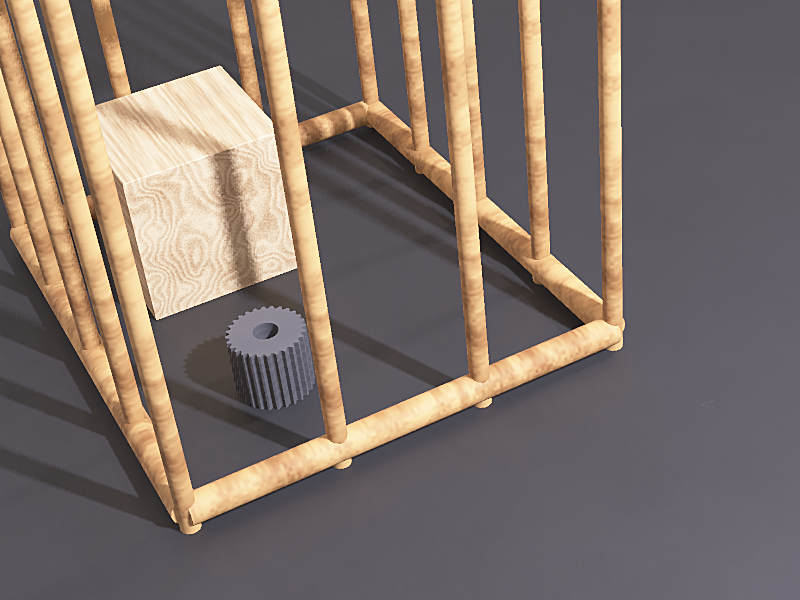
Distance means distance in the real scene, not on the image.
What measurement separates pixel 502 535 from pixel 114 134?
0.680 ft

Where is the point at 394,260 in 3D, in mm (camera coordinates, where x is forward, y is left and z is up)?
(556, 2, 15)

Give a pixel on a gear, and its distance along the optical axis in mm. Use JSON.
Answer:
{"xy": [270, 357], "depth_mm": 482}

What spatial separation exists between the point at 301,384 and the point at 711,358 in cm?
13.7

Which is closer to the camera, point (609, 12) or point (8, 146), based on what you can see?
point (609, 12)

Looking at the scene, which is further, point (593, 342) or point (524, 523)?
point (593, 342)

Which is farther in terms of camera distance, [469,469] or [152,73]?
[152,73]

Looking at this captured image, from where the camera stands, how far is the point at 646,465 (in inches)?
18.01

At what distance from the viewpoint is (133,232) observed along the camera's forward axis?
51.8 centimetres

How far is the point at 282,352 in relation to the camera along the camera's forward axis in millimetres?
483

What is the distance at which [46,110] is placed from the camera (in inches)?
16.10

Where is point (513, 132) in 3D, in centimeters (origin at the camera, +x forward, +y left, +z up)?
(62.1, -4.8, 7.0)

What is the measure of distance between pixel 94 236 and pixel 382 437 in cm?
11.0

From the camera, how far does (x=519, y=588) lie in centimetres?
42.3

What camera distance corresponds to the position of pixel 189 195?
1.703 feet

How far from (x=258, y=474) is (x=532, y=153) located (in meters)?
0.144

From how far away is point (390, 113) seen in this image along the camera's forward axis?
621 millimetres

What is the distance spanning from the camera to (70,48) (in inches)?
13.90
